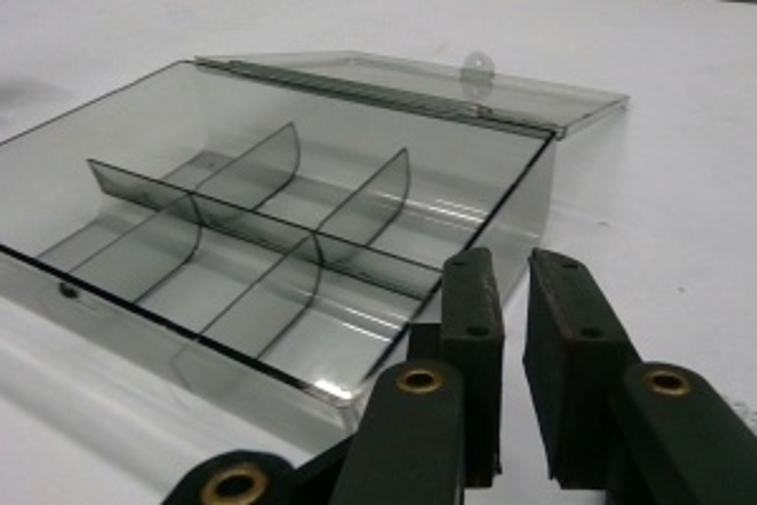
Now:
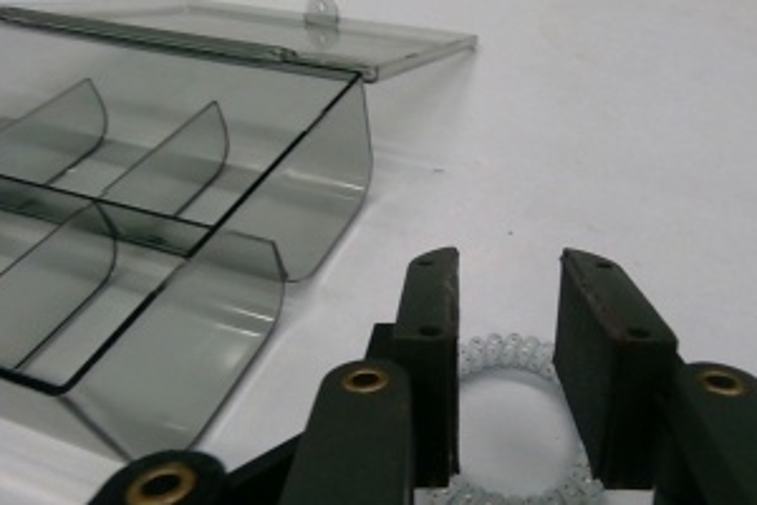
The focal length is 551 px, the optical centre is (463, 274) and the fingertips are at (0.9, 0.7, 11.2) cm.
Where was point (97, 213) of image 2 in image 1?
[312, 243]
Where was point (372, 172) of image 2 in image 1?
[546, 222]
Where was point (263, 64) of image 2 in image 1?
[459, 118]
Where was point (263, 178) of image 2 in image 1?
[482, 228]
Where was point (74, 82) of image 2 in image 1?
[281, 125]
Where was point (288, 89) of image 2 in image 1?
[478, 142]
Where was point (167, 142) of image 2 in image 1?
[367, 184]
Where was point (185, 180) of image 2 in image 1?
[374, 218]
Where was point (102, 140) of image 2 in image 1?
[293, 176]
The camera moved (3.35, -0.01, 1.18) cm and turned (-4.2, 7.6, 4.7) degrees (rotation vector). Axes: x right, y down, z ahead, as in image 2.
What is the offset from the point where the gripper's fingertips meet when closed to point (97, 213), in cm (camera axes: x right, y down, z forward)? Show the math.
Same point in image 1: (312, 243)
Lens distortion: small
Without the rotation = (312, 243) rotated by (4.2, -7.6, -4.7) degrees = (225, 216)
Disparity in x = 225 − 97 = 128 px
Pixels from centre = 225 − 463 = -238 px
Depth = (focal length × move right − pixels from centre × move ahead) / disparity = (551 × 3.35 − (-238) × 1.18) / 128 = (1845.85 − (-280.84)) / 128 = 2126.69 / 128 = 16.6 cm
Right of the camera ≈ -11.2 cm
Down from the camera ≈ -1.9 cm
Offset = (right, down, depth) − fingertips = (-11.2, -1.9, 16.6) − (0.9, 0.7, 11.2) = (-12.1, -2.6, 5.4) cm
Between the fingers? no
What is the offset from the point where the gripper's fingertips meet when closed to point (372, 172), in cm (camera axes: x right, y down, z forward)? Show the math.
Same point in image 1: (546, 222)
Lens distortion: small
Without the rotation = (546, 222) rotated by (4.2, -7.6, -4.7) degrees = (467, 178)
Disparity in x = 467 − 372 = 95 px
Pixels from centre = 467 − 463 = 4 px
Depth = (focal length × move right − pixels from centre × move ahead) / disparity = (551 × 3.35 − 4 × 1.18) / 95 = (1845.85 − 4.72) / 95 = 1841.13 / 95 = 19.4 cm
Right of the camera = (x − centre x) × depth / focal length = (372 − 463) × 19.4 / 551 = -3.2 cm
Down from the camera = (y − centre y) × depth / focal length = (172 − 274) × 19.4 / 551 = -3.6 cm
Offset = (right, down, depth) − fingertips = (-3.2, -3.6, 19.4) − (0.9, 0.7, 11.2) = (-4.1, -4.3, 8.2) cm
Between the fingers? no
